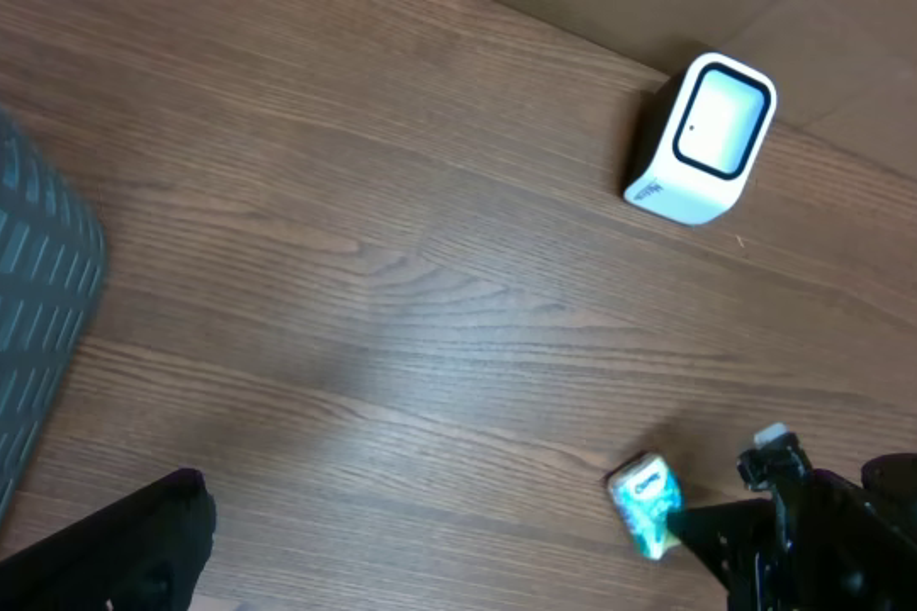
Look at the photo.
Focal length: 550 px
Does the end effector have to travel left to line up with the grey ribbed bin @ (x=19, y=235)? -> Yep.
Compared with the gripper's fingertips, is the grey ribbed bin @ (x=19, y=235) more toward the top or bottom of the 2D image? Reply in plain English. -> The grey ribbed bin @ (x=19, y=235) is nearer the top of the 2D image than the gripper's fingertips.
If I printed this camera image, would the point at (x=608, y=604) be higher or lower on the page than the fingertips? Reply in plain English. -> The point at (x=608, y=604) is lower in the camera image.
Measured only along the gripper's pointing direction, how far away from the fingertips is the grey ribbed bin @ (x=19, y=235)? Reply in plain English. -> The approach-axis offset between the TCP and the grey ribbed bin @ (x=19, y=235) is 164 mm.
